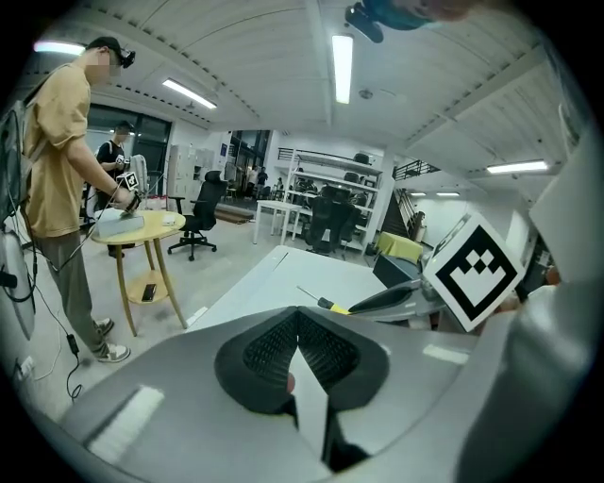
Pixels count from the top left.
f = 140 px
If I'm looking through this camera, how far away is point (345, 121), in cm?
248.9 centimeters
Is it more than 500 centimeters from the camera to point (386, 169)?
no
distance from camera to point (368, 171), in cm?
263.4 centimeters
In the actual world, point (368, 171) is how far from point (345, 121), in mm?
1237 millimeters
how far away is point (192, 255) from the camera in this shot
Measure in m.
1.504 meters
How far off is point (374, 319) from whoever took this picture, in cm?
12.7 centimeters
